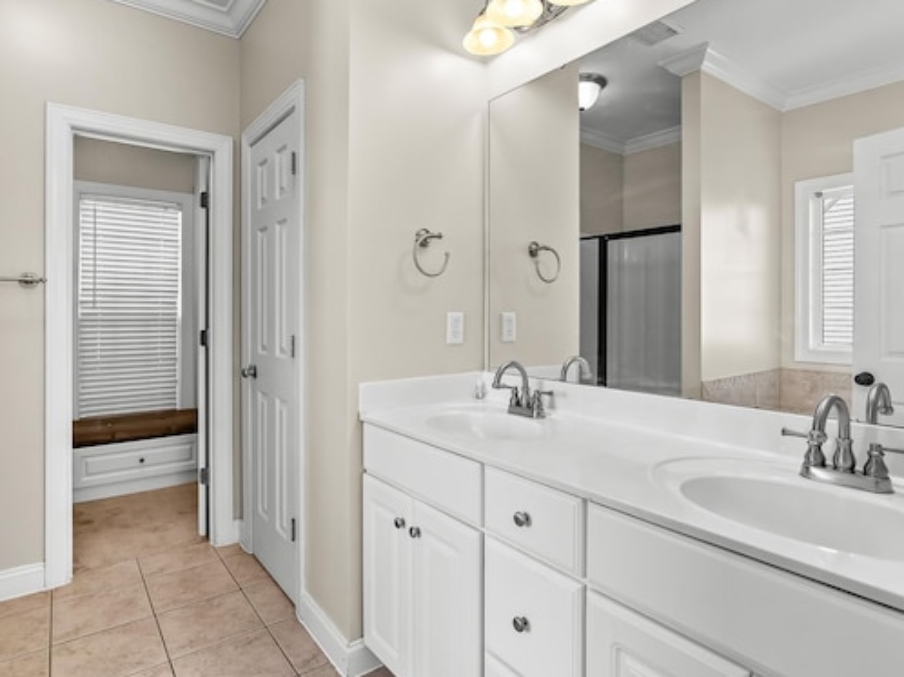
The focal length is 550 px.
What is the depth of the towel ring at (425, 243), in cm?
197.7
